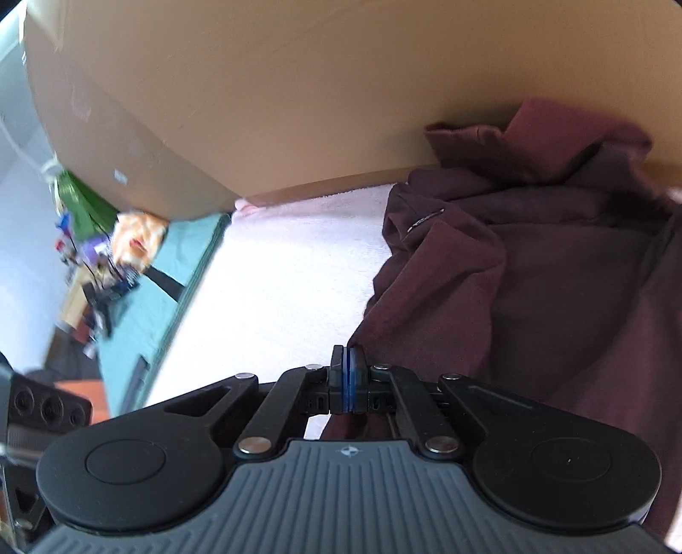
Input: How far away from the viewer does pixel x=586, y=315 sit?
Output: 0.131 metres
Input: How far away from the viewer does pixel x=267, y=323 sit?
Output: 0.314 metres
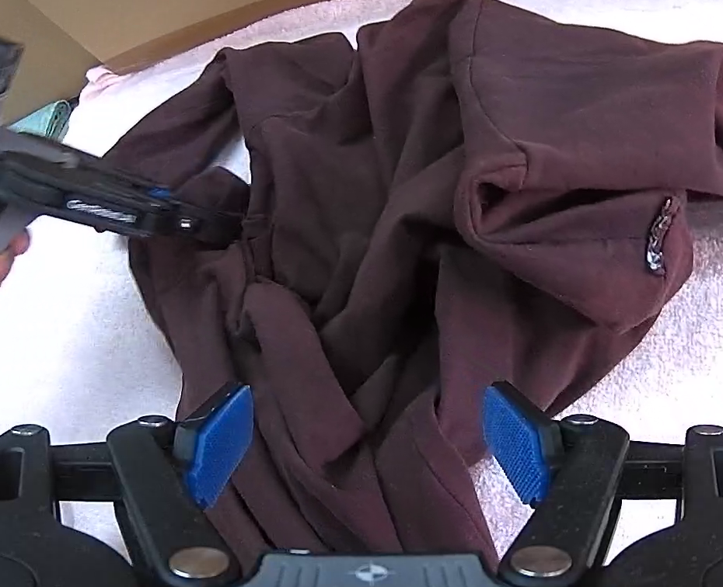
Input: How far away from the viewer does pixel x=625, y=128 sit?
Output: 0.178 metres
Input: How far away from the viewer does pixel x=105, y=76 sit?
Output: 0.543 metres
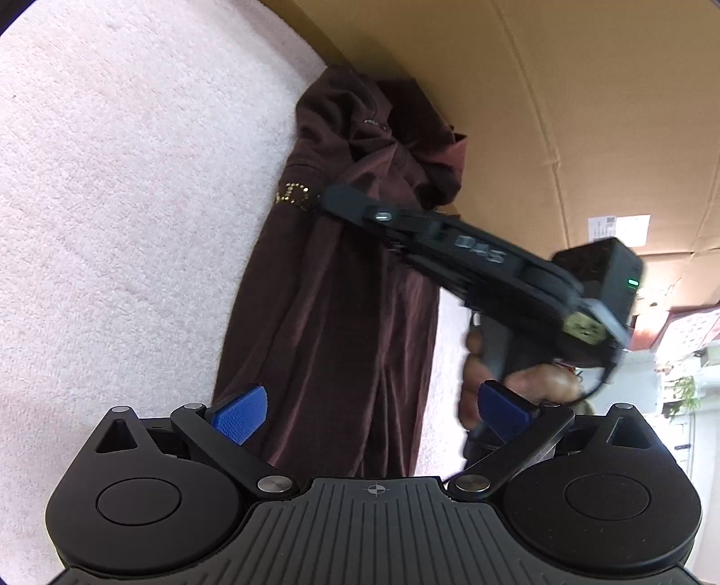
Input: How far away from the viewer does pixel x=408, y=365 sit?
Output: 0.300 metres
Input: How far away from the viewer does pixel x=470, y=49 sit?
Output: 0.200 metres
